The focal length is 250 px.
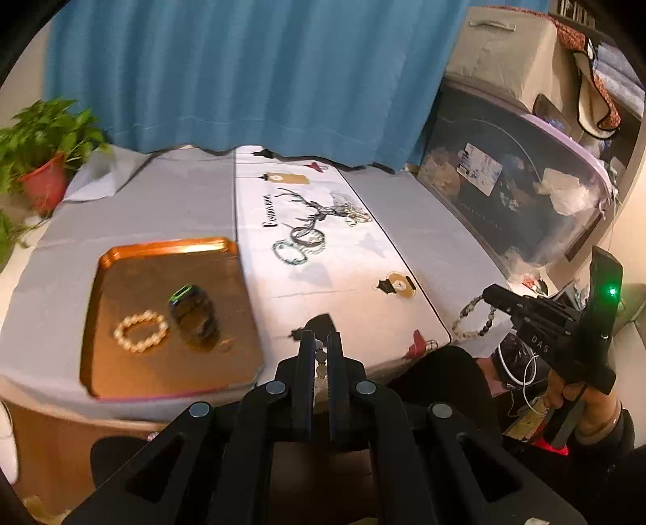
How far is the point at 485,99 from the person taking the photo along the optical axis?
18.98 inches

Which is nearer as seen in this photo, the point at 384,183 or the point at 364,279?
the point at 364,279

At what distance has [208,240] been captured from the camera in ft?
1.269

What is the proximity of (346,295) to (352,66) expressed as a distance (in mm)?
620

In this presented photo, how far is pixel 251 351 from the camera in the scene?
0.956 feet

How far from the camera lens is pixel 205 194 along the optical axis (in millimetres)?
498

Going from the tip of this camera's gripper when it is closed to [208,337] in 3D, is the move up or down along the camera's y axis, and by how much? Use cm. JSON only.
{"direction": "down", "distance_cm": 4.7}

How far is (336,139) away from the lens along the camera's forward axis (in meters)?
0.678

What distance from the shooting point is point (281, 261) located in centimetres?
41.0

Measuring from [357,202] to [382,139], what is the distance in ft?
1.047

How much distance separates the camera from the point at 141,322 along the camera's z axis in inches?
10.57

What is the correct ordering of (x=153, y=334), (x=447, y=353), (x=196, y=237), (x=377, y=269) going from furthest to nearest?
(x=377, y=269) → (x=196, y=237) → (x=447, y=353) → (x=153, y=334)

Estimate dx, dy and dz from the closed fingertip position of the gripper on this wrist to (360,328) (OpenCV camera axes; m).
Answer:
(0.057, 0.046, 0.225)

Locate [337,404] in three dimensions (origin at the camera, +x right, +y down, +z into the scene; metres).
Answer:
(0.005, 0.041, 0.071)

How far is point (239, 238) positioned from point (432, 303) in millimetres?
372

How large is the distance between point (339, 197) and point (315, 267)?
277 mm

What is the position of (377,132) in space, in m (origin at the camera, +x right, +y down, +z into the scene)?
(0.173, -0.438, 0.670)

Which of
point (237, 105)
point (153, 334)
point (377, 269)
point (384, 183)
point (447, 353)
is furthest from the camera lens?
point (384, 183)

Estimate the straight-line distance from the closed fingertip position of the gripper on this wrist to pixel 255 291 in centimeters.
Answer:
24.6

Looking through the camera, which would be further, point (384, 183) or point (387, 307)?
point (384, 183)

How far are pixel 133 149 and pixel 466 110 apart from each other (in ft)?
3.385

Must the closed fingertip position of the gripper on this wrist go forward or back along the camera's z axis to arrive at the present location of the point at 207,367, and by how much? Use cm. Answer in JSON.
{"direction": "forward", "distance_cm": 13.1}

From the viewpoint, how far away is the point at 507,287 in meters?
0.541

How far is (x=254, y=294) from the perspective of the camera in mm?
352

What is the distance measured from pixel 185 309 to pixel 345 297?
238mm

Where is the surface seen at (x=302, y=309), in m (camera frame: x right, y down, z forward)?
(-0.028, 0.051, 0.356)

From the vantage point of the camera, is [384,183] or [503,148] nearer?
[503,148]
